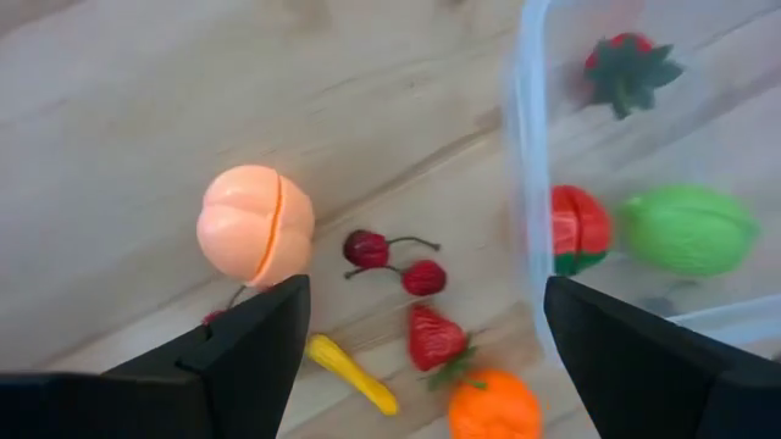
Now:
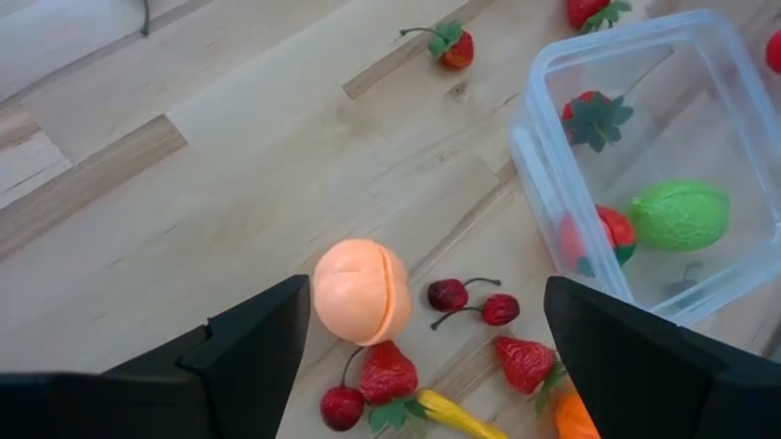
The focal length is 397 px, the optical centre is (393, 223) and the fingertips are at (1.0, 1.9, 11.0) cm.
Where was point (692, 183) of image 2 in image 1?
[720, 200]
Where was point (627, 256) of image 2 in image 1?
[592, 262]
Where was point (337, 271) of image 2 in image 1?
[221, 200]
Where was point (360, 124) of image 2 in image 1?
[314, 18]
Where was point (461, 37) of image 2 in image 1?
out of view
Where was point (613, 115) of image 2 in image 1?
[650, 72]
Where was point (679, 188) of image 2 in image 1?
[694, 202]
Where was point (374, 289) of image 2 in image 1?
[257, 231]
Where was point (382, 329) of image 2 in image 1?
[260, 275]
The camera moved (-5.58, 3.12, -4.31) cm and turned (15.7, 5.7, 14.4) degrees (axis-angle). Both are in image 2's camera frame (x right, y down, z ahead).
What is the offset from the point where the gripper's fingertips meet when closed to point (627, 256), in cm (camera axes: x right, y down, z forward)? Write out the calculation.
Match in image 1: (592, 262)
Lens distortion: small
With the camera's turn undone = (592, 262) rotated by (-15.7, -5.7, -14.4) degrees = (570, 324)
Disparity in y = 324 - 256 = 68 px
Pixels from centre = 324 - 223 = 101 px
Depth = (focal length * move down - pixels from centre * move ahead) / disparity = (397 * 3.12 - 101 * (-4.31)) / 68 = (1238.64 - (-435.31)) / 68 = 1673.95 / 68 = 24.6 cm
Right of the camera = (x - centre x) * depth / focal length = (627 - 393) * 24.6 / 397 = 14.5 cm
Down from the camera = (y - centre y) * depth / focal length = (256 - 223) * 24.6 / 397 = 2.0 cm
Offset = (right, down, depth) - fingertips = (14.5, 2.0, 24.6) - (1.0, 1.9, 11.0) = (13.5, 0.1, 13.6) cm
Between the fingers? no
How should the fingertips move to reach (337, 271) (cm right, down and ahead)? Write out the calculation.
Match in image 1: (221, 200)
Lens distortion: small
With the camera's turn undone = (221, 200) rotated by (-15.7, -5.7, -14.4) degrees = (178, 364)
Disparity in x = 178 - 337 = -159 px
Pixels from centre = 178 - 393 = -215 px
Depth = (focal length * move right - pixels from centre * move ahead) / disparity = (397 * (-5.58) - (-215) * (-4.31)) / (-159) = (-2215.26 - 926.65) / (-159) = -3141.91 / (-159) = 19.8 cm
Right of the camera = (x - centre x) * depth / focal length = (337 - 393) * 19.8 / 397 = -2.8 cm
Down from the camera = (y - centre y) * depth / focal length = (271 - 223) * 19.8 / 397 = 2.4 cm
Offset = (right, down, depth) - fingertips = (-2.8, 2.4, 19.8) - (1.0, 1.9, 11.0) = (-3.8, 0.5, 8.8) cm
Between the fingers? no
